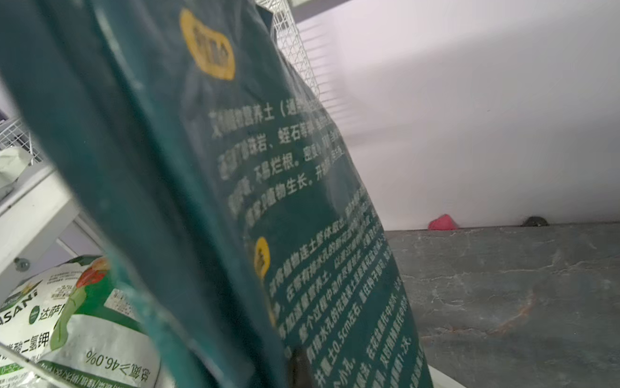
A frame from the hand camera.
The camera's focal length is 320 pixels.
point (490,227) camera distance (mm) = 501
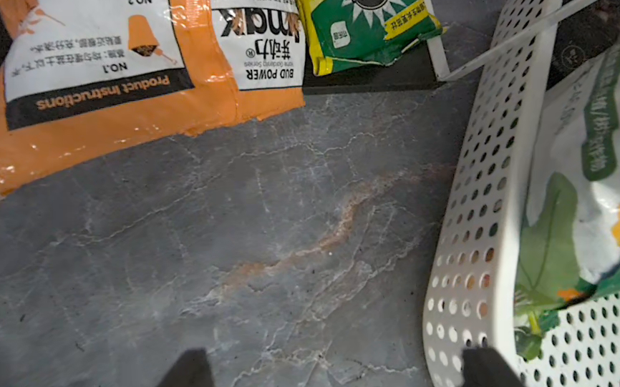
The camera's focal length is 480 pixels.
point (84,169) camera distance (mm) = 222
